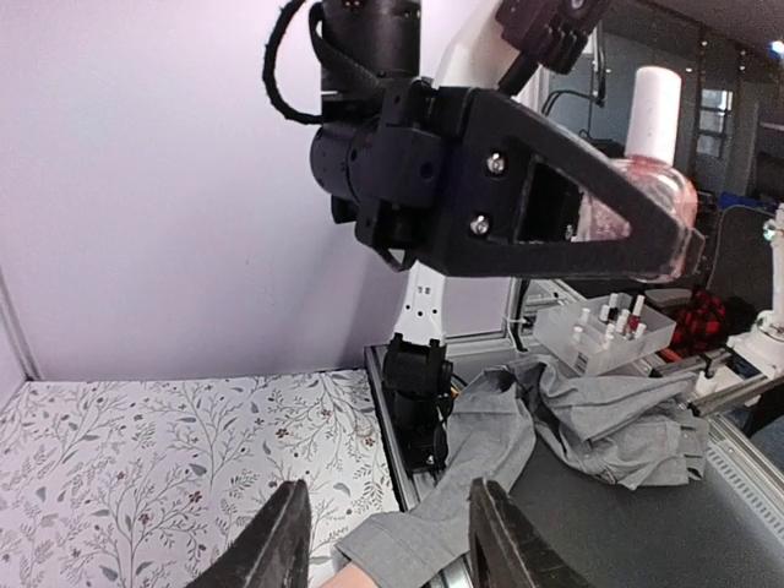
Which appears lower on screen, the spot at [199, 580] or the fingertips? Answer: In the picture, the spot at [199, 580] appears lower than the fingertips.
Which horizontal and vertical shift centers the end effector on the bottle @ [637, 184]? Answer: The offset is 0.075 m to the right and 0.069 m up.
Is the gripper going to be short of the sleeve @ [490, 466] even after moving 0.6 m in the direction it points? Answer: Nope
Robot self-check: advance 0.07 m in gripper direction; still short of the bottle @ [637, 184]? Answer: Nope
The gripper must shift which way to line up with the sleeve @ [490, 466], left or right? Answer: Easy: right.
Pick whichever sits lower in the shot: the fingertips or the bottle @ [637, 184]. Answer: In the shot, the fingertips appear lower than the bottle @ [637, 184].
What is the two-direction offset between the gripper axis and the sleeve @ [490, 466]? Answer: To line the gripper up with the sleeve @ [490, 466] in its own frame, it should move 0.123 m to the right and 0.310 m down.
